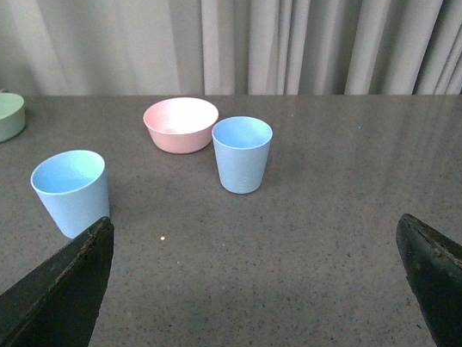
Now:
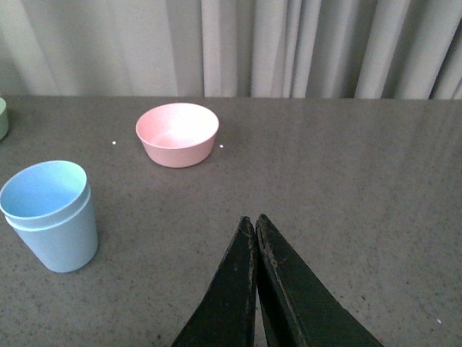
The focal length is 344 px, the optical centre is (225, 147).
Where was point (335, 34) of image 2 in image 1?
[323, 34]
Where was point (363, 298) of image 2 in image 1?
[348, 255]
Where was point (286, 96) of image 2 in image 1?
[280, 93]
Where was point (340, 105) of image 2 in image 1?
[330, 100]
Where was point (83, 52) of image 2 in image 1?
[93, 55]
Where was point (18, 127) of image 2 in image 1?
[33, 123]
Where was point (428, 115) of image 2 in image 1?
[412, 108]
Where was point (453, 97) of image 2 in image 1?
[435, 92]
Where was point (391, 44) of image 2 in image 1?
[375, 43]
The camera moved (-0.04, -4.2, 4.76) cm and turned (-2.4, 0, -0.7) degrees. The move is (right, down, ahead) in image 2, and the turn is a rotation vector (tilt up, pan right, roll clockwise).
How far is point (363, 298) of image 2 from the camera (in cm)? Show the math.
Match in image 1: (348, 255)
Lens distortion: small
With the camera's turn undone = (348, 255) rotated by (2.4, 0, 0.7) degrees = (345, 241)
Disparity in y = 241 - 298 = -57 px
Pixels from centre = 241 - 147 = 94 px
Depth = (focal length * move down - pixels from centre * move ahead) / disparity = (344 * (-4.2) - 94 * 4.76) / (-57) = (-1444.8 - 447.44) / (-57) = -1892.24 / (-57) = 33.2 cm
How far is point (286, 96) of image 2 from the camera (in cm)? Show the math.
Match in image 1: (280, 93)
Lens distortion: small
With the camera's turn undone = (280, 93) rotated by (2.4, 0, 0.7) degrees = (281, 79)
Disparity in y = 79 - 96 = -17 px
Pixels from centre = 79 - 147 = -68 px
Depth = (focal length * move down - pixels from centre * move ahead) / disparity = (344 * (-4.2) - (-68) * 4.76) / (-17) = (-1444.8 - (-323.68)) / (-17) = -1121.12 / (-17) = 65.9 cm
